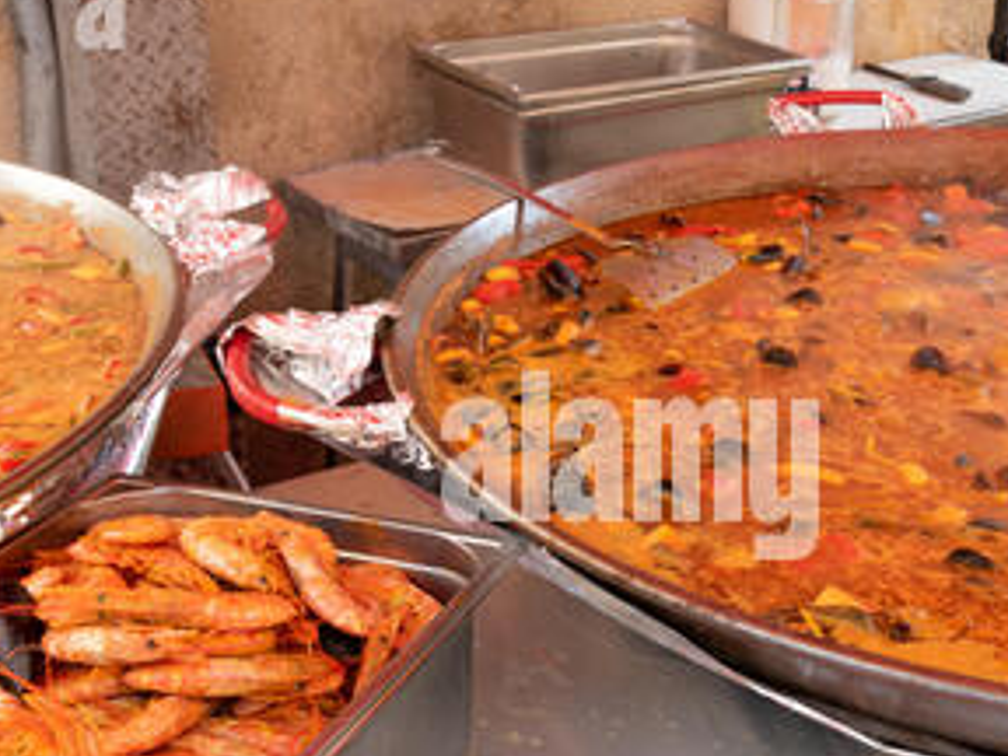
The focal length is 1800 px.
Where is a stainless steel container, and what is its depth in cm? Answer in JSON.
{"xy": [600, 96], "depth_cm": 208.1}
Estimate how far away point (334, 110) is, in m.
2.335
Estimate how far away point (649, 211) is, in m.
1.881
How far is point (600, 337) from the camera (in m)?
1.675
